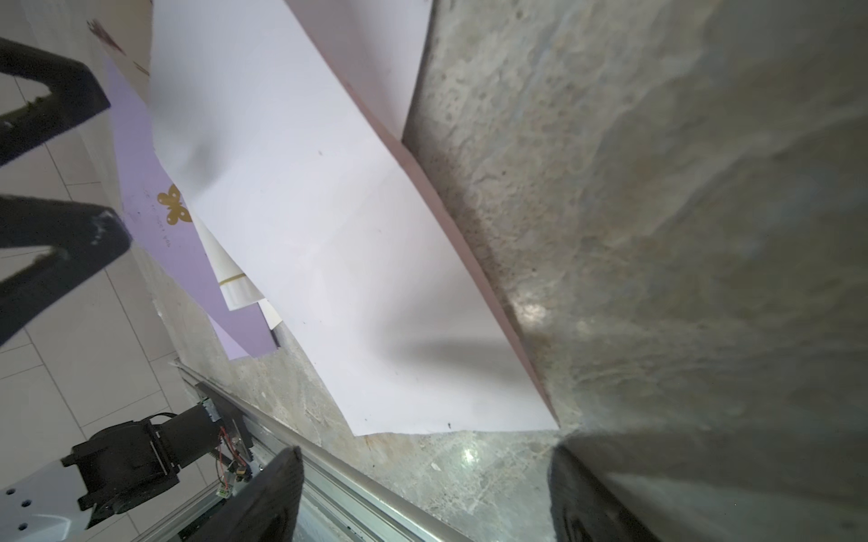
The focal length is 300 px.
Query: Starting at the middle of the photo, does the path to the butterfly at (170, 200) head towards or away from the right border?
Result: away from
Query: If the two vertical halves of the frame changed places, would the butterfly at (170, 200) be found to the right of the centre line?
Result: yes
